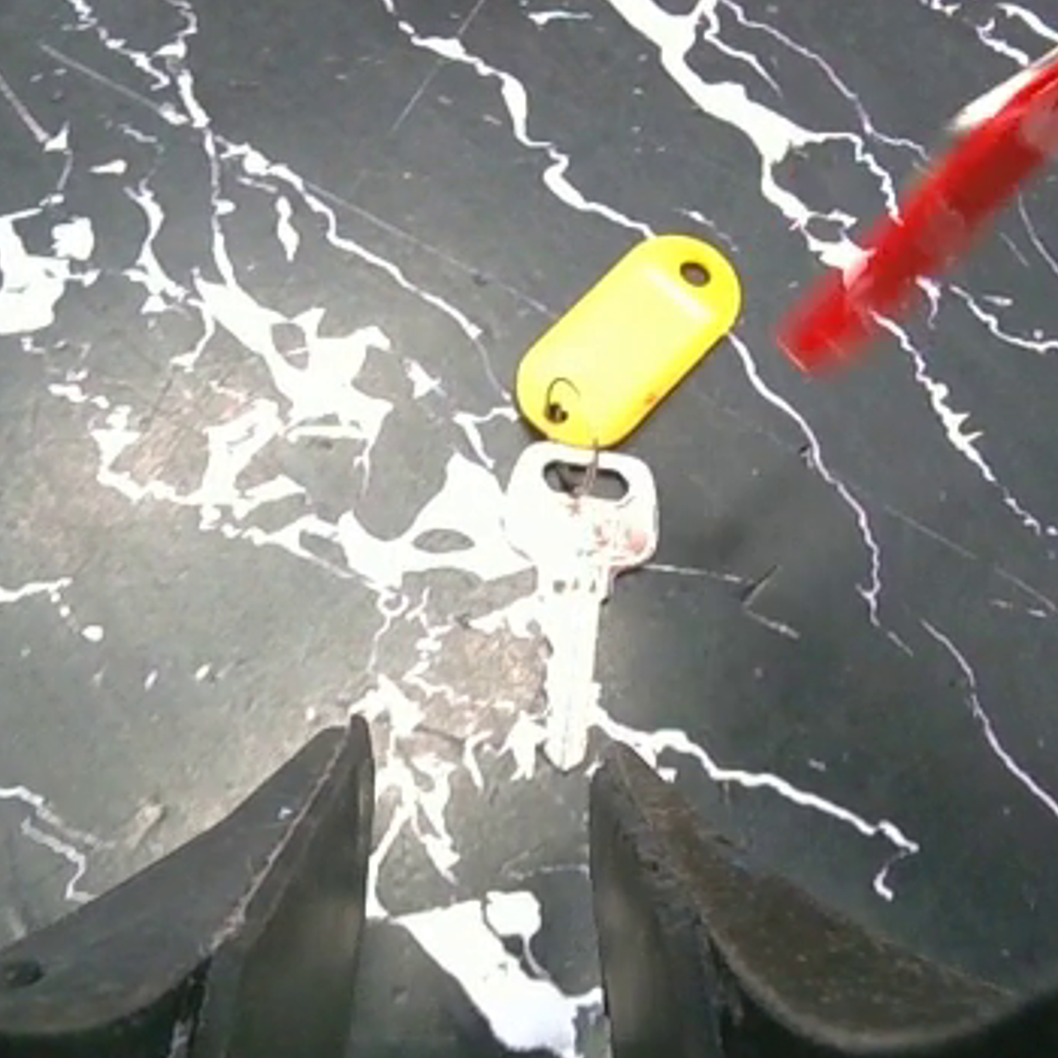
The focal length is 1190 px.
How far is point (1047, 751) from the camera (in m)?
0.192
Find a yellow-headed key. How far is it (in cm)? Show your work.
Location: (642, 327)
Edge pixels: (583, 296), (673, 386)
Size in the image = √((673 - 583)² + (386 - 296)²) = 127 px
True size ≈ 2.2 cm
Distance = focal length · true size / size in the image = 1190 · 2.2 / 127 = 20.6 cm
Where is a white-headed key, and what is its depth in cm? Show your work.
Location: (581, 515)
Edge pixels: (581, 451), (581, 760)
Size in the image = 760 - 451 = 309 px
True size ≈ 5.2 cm
Distance = focal length · true size / size in the image = 1190 · 5.2 / 309 = 20.0 cm
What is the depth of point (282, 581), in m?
0.187
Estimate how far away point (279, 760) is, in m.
0.179
